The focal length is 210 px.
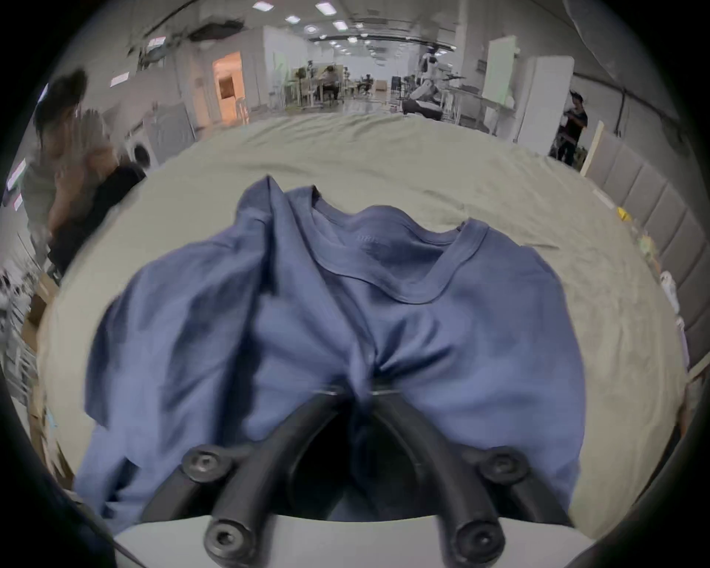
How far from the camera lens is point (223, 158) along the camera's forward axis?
1.121 feet

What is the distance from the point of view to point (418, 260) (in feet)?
0.58

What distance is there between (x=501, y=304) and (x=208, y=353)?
23.6 centimetres

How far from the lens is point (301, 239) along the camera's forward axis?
17.9 cm

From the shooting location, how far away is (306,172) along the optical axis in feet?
0.83

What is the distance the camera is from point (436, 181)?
0.799 feet

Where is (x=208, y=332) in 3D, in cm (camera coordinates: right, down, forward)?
(-11.5, 3.8, 13.6)

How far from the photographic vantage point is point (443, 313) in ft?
0.50

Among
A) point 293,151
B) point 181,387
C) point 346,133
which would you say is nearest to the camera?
point 181,387

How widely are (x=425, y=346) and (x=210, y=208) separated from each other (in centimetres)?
28.3

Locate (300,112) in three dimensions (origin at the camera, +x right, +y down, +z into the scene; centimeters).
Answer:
(-120.5, -380.4, 351.8)

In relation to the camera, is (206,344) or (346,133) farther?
(346,133)

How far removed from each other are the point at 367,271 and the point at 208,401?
0.16 m

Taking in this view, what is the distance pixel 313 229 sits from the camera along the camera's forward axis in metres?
0.19

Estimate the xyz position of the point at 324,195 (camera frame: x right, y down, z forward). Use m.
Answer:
(-0.034, -0.098, 0.214)

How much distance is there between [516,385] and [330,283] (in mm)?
166

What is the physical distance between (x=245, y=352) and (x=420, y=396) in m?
0.13

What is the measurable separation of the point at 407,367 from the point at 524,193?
1.150 feet

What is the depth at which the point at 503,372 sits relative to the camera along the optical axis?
4.83 inches

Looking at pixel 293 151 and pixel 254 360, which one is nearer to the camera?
pixel 254 360

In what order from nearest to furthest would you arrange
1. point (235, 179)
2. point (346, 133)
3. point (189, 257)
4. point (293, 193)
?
point (189, 257) < point (293, 193) < point (235, 179) < point (346, 133)

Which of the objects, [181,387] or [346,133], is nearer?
[181,387]

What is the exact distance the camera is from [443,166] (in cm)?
28.1
